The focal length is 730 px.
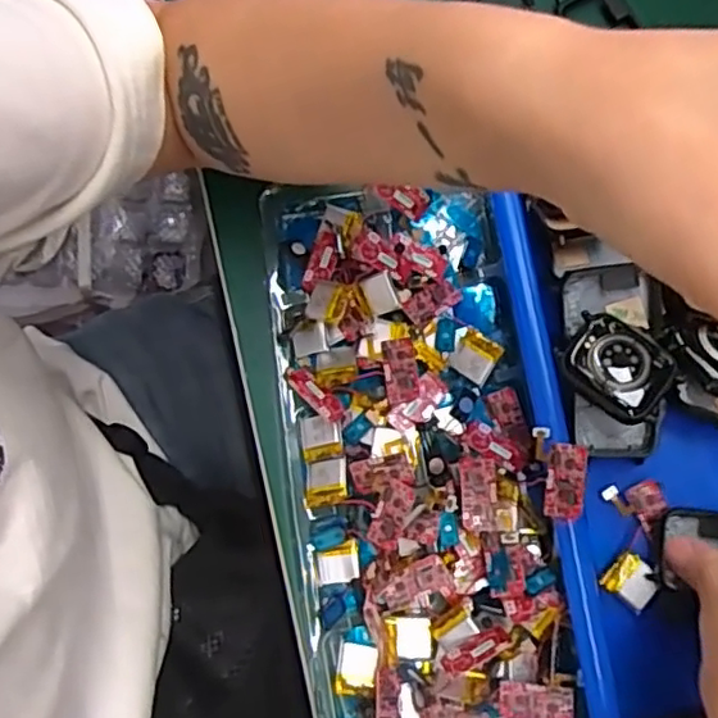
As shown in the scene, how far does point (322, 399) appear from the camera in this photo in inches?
12.91

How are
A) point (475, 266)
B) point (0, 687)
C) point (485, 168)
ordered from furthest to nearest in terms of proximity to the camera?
1. point (475, 266)
2. point (0, 687)
3. point (485, 168)

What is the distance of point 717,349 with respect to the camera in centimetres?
30.7

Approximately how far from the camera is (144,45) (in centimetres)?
26.7

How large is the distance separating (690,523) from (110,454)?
302mm

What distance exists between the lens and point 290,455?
33.3cm

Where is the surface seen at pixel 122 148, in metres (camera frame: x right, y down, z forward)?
(-0.088, -0.078, 0.272)

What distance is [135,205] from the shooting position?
35.88 inches

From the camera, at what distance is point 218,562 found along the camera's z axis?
449mm

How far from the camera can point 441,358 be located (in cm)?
33.2

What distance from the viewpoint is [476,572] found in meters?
0.314

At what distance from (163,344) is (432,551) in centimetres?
29.0

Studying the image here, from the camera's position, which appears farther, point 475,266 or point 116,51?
point 475,266

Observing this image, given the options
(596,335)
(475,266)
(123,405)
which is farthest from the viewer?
(123,405)

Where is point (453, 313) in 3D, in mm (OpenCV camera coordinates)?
(43, -21, 336)

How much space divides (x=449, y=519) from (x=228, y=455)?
24.3 cm

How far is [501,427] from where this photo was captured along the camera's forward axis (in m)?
0.330

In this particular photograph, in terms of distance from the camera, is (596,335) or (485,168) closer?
(485,168)

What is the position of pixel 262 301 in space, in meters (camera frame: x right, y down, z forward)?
(-0.047, -0.027, 0.353)

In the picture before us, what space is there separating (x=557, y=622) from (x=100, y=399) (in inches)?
12.85

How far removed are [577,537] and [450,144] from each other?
0.631 feet

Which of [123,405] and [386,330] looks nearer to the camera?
[386,330]

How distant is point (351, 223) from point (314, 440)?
0.102 metres
